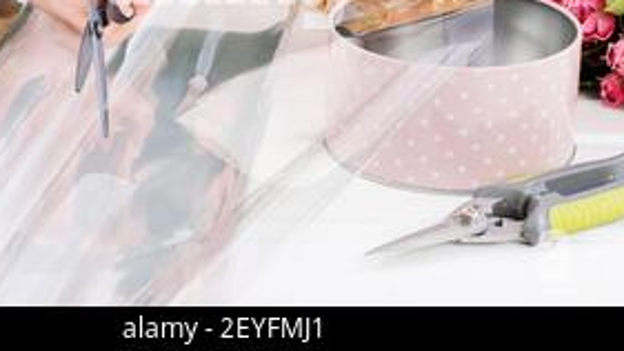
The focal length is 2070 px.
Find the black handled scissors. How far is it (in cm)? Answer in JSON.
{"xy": [96, 7], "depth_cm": 139.8}
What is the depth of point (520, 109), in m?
1.30
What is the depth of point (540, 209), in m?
1.26
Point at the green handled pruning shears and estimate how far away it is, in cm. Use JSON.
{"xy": [547, 205], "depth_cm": 126.2}
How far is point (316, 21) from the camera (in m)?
1.52
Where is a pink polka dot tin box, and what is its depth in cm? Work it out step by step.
Pixel: (451, 85)
Edges: (329, 89), (578, 81)
Size in the image = √((578 − 329)² + (89 − 81)²) = 249 px
Actual size ≈ 15.9 cm
Depth = focal length × actual size / size in the image = 2070 × 15.9 / 249 = 132.2 cm
